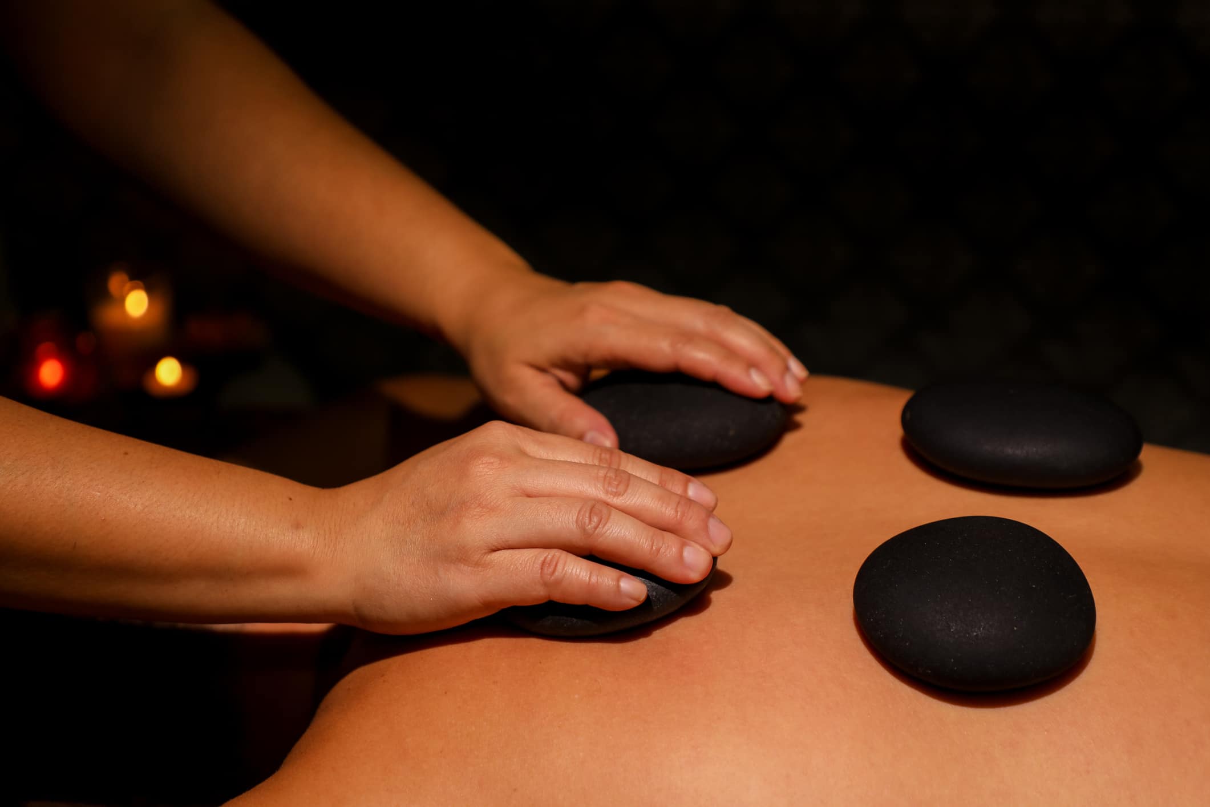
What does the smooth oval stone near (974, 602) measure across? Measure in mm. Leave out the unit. 65
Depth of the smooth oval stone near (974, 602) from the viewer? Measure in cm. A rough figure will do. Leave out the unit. 41
